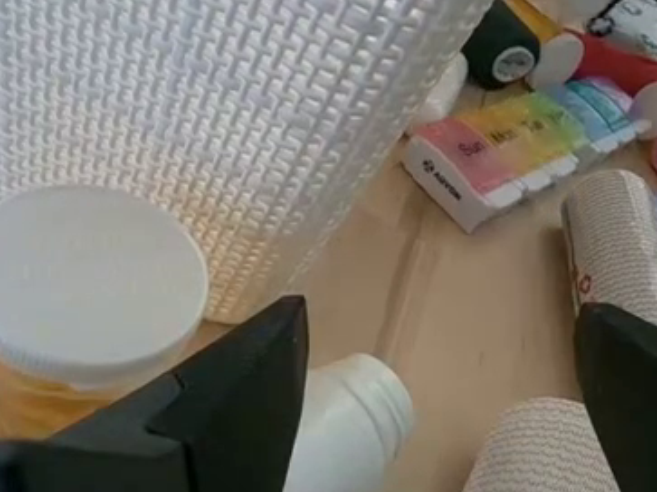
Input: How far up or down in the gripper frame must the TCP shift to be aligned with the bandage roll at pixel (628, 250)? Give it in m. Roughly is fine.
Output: down: 0.05 m
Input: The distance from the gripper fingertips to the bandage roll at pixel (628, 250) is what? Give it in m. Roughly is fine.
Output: about 0.18 m
